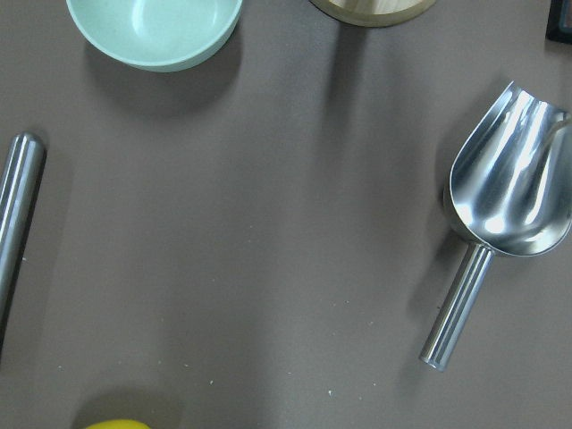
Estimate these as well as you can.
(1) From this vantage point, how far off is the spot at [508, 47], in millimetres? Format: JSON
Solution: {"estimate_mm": 351}
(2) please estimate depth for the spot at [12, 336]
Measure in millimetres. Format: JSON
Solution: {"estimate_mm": 343}
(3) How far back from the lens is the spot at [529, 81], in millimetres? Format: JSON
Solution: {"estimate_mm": 349}
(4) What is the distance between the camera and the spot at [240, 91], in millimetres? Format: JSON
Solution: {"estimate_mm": 353}
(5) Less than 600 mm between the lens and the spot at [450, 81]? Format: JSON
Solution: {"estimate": true}
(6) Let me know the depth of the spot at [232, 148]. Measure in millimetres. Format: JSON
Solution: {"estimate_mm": 350}
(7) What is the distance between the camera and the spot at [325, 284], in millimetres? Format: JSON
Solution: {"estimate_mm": 342}
